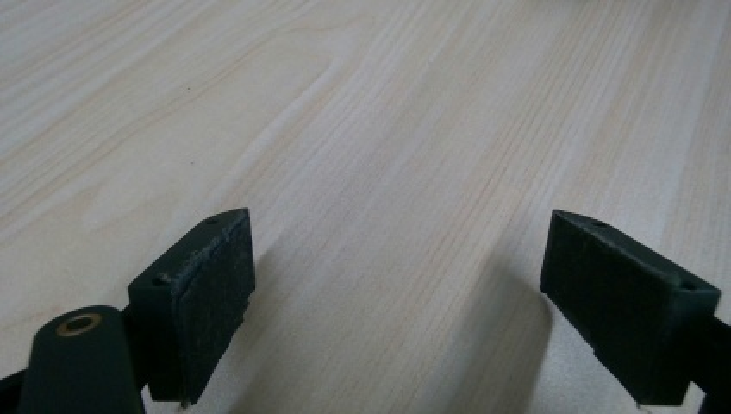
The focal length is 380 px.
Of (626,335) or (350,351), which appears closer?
(626,335)

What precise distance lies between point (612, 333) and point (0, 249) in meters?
0.155

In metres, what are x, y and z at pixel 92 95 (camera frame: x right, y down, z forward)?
(-0.096, -0.039, 0.131)

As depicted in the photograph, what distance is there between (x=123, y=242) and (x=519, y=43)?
0.515 feet

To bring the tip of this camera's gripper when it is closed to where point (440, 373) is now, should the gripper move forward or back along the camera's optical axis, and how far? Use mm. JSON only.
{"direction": "back", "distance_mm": 19}

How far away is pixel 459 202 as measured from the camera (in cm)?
11.6

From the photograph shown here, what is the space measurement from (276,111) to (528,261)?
0.095 m

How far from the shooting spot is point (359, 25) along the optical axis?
15.1cm

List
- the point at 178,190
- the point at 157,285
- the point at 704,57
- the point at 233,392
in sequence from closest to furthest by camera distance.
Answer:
the point at 157,285 → the point at 233,392 → the point at 178,190 → the point at 704,57

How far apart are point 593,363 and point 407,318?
49mm

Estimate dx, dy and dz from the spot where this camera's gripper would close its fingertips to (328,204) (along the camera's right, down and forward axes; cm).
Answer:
(-2.1, -0.8, 0.1)

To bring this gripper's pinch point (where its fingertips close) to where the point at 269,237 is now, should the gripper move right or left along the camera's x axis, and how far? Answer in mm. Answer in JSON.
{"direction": "left", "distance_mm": 37}

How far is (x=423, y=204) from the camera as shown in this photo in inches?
4.53

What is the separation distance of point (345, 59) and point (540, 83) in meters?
0.074

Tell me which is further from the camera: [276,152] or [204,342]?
[276,152]

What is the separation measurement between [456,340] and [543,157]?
6.8cm

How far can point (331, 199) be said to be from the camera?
11.5 centimetres

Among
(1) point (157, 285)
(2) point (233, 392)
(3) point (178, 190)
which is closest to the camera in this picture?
(1) point (157, 285)

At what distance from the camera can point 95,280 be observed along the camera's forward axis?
0.102 metres

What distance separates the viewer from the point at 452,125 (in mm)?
129

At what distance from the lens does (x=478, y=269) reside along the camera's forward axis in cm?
10.6

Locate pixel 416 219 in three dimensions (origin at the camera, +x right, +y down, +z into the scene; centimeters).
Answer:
(1.5, 0.4, 11.3)

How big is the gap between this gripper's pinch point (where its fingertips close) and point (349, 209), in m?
0.016

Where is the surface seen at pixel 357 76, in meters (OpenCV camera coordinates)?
(-0.003, -0.048, 0.138)

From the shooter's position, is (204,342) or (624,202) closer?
(204,342)

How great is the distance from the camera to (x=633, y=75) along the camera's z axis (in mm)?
142

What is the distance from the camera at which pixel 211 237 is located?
2.91 inches
